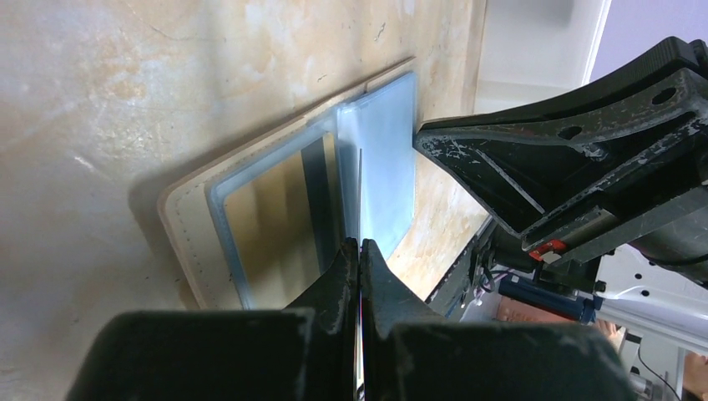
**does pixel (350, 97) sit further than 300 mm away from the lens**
no

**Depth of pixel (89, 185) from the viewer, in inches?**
around 3 in

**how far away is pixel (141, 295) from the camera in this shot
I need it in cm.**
around 10 cm

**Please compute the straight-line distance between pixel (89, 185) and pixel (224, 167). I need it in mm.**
around 35 mm

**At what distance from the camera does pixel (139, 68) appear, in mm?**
around 83 mm

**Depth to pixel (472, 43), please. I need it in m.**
around 0.27 m

